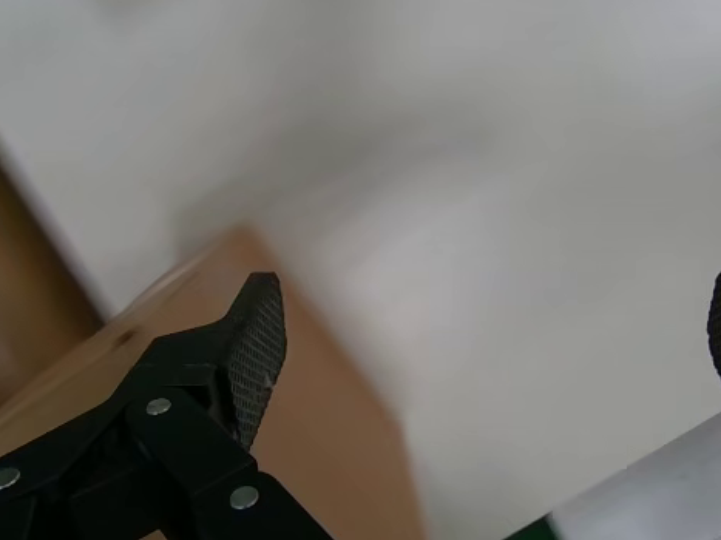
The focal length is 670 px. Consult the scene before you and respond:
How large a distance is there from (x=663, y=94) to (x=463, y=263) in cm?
17.5

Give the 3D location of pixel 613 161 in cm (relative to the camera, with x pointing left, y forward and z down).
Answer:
(-17.2, 43.8, -7.4)

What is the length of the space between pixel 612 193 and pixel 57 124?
1.135 feet

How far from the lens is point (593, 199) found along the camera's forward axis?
1.459ft

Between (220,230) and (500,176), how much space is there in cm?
18.1

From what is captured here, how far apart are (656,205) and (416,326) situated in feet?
0.621

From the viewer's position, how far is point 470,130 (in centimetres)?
42.2

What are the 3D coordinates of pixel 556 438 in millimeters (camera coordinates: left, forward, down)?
(-149, 498, 128)

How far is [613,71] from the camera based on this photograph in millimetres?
419

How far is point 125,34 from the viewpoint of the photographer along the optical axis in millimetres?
385

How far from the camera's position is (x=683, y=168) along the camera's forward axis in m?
0.444

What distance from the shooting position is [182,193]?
416mm

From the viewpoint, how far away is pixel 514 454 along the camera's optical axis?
1.632ft

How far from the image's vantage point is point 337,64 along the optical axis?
401 millimetres

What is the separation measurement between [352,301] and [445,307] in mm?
64

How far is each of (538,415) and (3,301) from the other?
349mm

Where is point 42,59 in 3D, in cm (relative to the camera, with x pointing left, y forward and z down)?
(17.1, 38.6, -11.5)

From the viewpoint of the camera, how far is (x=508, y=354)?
0.473 meters
